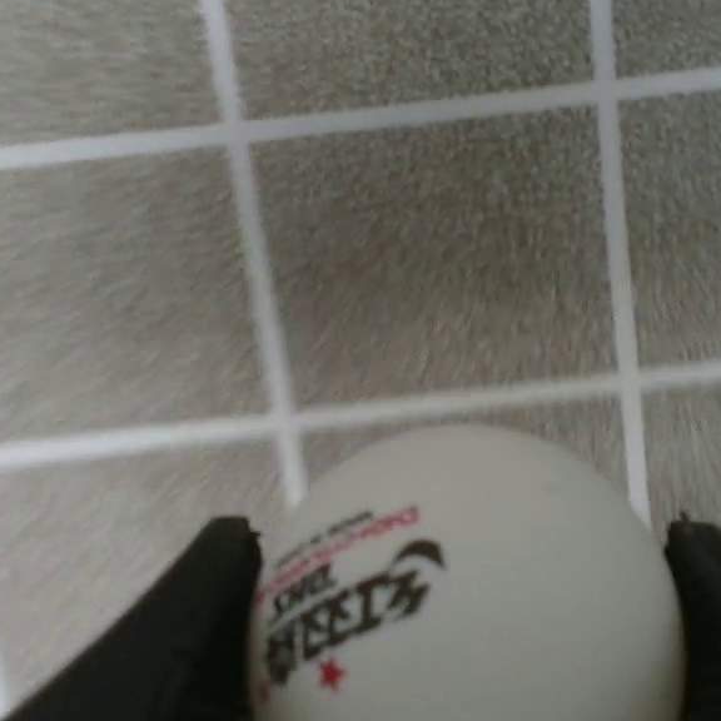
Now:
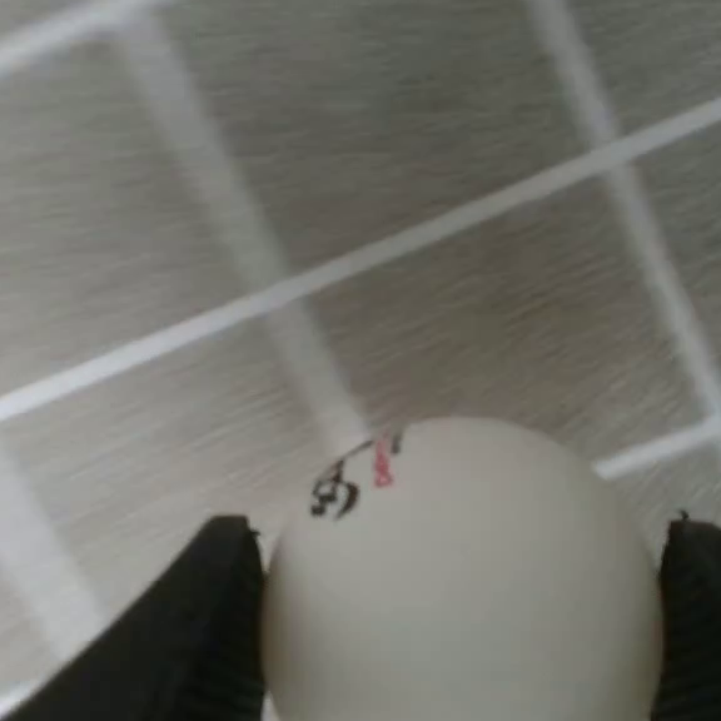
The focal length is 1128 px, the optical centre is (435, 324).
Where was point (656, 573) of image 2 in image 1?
on the gripper
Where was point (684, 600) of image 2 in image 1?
on the gripper
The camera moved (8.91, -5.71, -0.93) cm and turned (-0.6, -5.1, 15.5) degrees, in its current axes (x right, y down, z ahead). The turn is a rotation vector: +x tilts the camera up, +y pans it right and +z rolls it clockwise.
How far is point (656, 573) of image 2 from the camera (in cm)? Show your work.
In image 1: it moves with the camera, so can't triangulate
Depth: about 10.7 cm
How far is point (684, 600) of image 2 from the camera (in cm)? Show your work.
In image 1: it moves with the camera, so can't triangulate
Depth: about 10.3 cm
